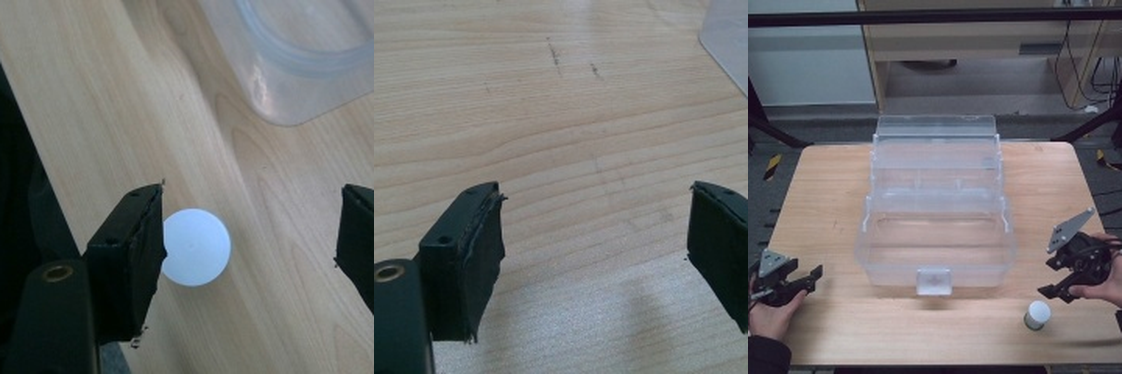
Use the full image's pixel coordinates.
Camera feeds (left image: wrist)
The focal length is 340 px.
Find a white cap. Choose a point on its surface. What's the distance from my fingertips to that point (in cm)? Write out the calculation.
Where the fingertips would meet: at (249, 206), depth ≈ 11.2 cm
White cap: at (195, 248), depth ≈ 17.6 cm
Forward = object depth - fingertip depth = 17.6 - 11.2 = 6.4 cm
Right of the fingertips ≈ -2.3 cm
Down from the fingertips ≈ 2.6 cm
Total distance = √(forward² + right² + down²) = √(6.4² + (-2.3)² + 2.6²) = 7.3 cm
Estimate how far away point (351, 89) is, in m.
0.238
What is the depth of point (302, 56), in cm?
14.1
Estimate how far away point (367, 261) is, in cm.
8.6
